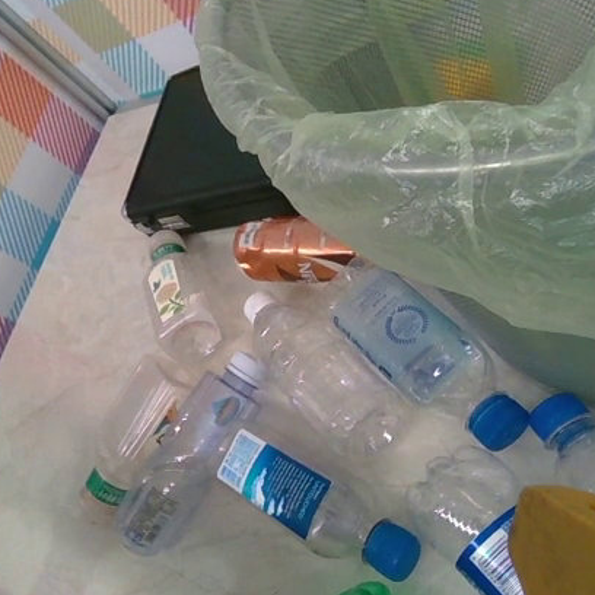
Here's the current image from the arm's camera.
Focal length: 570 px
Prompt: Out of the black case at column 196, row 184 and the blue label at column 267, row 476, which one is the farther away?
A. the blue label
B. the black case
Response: B.

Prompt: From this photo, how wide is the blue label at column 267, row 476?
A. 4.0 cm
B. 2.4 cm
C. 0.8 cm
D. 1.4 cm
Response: A.

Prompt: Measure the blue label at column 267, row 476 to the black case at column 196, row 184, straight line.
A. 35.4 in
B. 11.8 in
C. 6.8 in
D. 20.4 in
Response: B.

